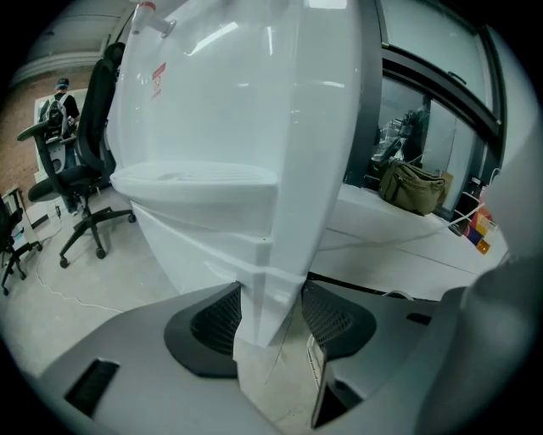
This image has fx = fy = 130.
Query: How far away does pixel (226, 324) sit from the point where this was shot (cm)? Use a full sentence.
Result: Pixel (226, 324) lies at roughly 8.1cm from the camera.
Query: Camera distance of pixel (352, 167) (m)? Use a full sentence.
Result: From where the picture was taken, pixel (352, 167) is about 0.452m away.
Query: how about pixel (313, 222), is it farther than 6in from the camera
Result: no
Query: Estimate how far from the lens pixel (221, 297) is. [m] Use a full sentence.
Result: Seen from the camera, pixel (221, 297) lies at a depth of 0.077m.
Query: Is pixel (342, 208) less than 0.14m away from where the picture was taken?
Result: no
